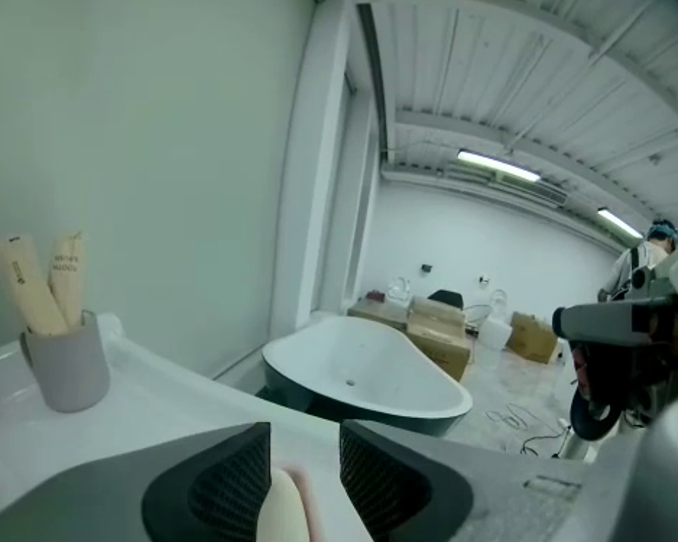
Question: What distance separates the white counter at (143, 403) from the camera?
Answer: I'd say 0.16 m.

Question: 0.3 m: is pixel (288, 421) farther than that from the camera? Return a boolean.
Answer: false

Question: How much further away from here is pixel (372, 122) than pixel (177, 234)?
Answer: Looks like 2.01 m.

